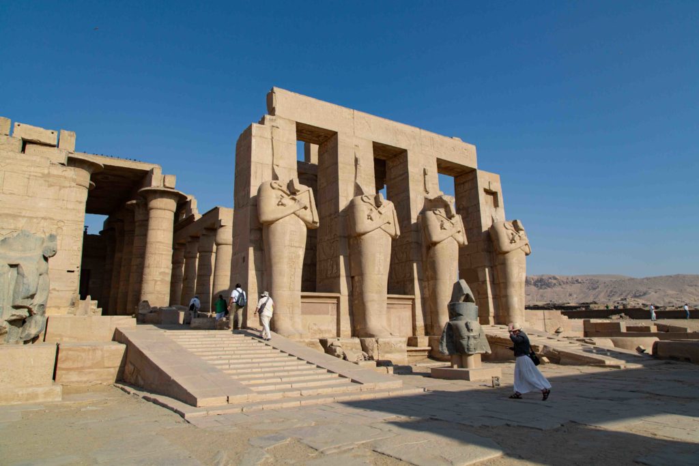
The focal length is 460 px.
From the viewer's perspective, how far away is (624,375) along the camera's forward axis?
10.1 meters

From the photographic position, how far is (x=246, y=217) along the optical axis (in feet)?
40.9

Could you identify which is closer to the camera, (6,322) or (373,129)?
(6,322)

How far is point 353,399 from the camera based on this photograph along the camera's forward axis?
22.4 feet

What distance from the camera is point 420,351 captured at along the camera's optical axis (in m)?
14.4

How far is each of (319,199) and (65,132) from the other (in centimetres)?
808

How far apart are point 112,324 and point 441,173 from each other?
13133 millimetres

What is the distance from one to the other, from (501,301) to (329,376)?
1036 cm

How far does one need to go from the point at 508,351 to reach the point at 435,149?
753 cm

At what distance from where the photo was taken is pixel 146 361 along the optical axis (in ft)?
25.6

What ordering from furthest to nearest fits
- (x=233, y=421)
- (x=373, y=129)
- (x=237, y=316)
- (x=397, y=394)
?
(x=373, y=129), (x=237, y=316), (x=397, y=394), (x=233, y=421)

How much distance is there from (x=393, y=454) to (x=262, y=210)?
868 cm

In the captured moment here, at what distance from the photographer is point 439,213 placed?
14914 millimetres

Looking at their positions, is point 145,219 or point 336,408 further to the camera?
point 145,219

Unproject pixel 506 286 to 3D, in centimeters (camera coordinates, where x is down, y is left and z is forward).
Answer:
(191, -556, 1647)

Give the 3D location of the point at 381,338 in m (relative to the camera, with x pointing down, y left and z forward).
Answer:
(2.89, -0.87, 12.70)

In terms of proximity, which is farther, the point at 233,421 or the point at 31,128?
the point at 31,128

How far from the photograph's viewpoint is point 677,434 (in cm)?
454

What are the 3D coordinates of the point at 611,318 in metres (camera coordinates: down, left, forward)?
(4.98, -15.15, 26.88)

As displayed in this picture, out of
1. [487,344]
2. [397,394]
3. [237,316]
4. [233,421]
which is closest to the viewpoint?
[233,421]

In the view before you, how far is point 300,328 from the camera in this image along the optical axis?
12.2m

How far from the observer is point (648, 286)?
3108 inches

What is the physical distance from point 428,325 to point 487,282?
3294 millimetres
